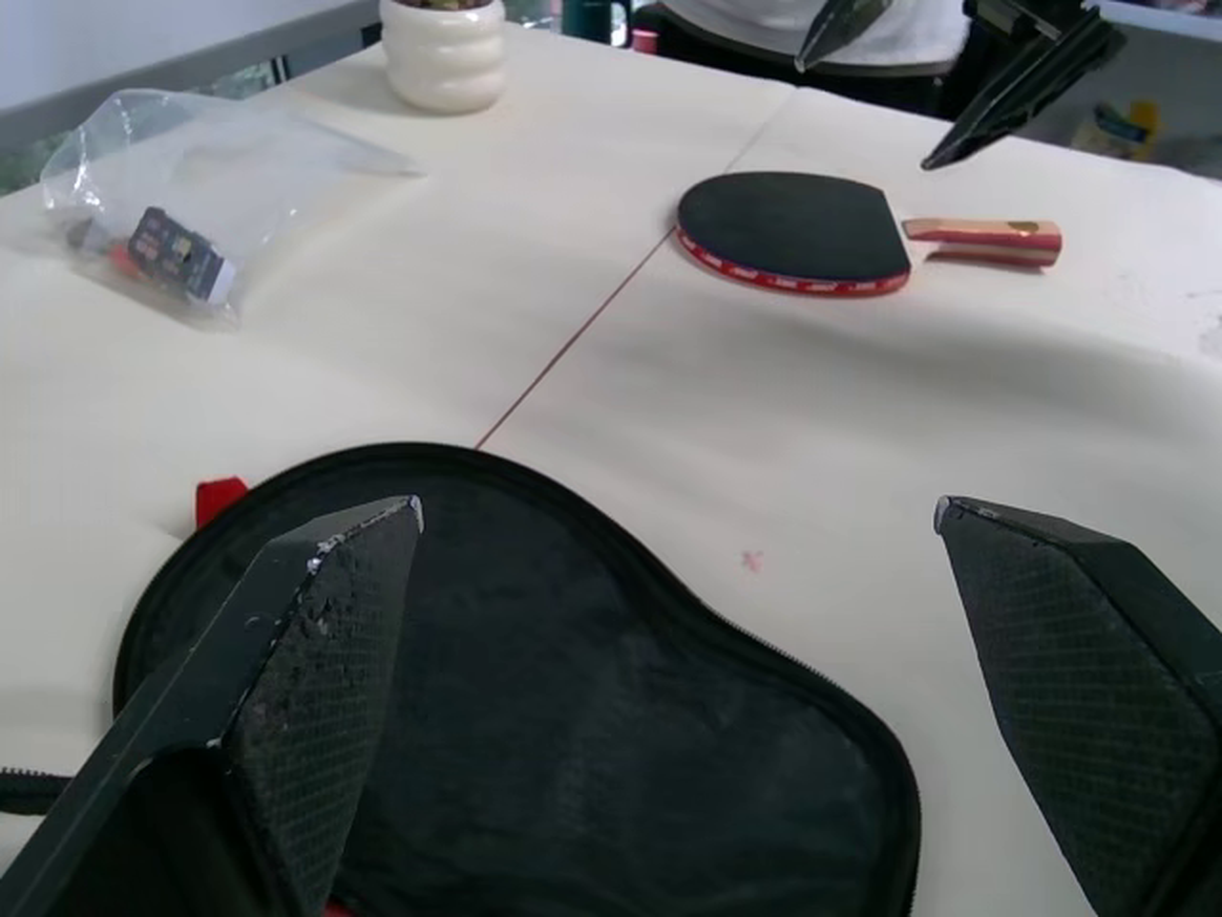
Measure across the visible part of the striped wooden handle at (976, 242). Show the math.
Real span ≈ 9.6 cm
Edges: (911, 240), (1059, 245)
Span in pixels = √((1059 − 911)² + (245 − 240)²) = 148 px
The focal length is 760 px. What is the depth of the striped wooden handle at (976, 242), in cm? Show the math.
Depth = focal length × real span ÷ span in pixels = 760 × 9.6 ÷ 148 = 49.3 cm
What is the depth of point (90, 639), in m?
0.266
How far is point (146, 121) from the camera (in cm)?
46.7
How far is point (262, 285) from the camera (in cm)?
43.2
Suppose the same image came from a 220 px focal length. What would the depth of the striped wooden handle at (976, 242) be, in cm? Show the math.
Depth = focal length × real span ÷ span in pixels = 220 × 9.6 ÷ 148 = 14.3 cm
